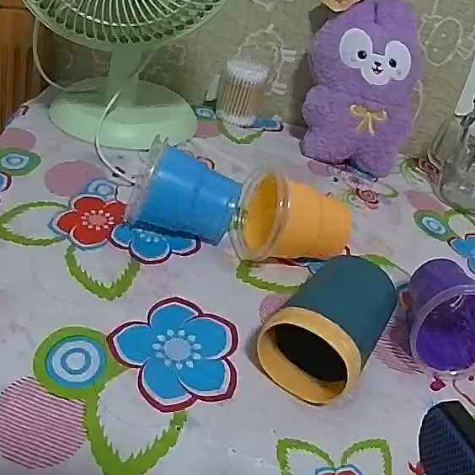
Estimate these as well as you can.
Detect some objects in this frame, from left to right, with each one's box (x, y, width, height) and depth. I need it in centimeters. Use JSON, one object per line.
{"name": "blue cup", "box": [125, 139, 117, 106], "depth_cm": 39.7}
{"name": "cotton swab container", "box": [216, 57, 54, 70], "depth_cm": 61.2}
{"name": "orange cup", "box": [232, 170, 119, 91], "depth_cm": 38.3}

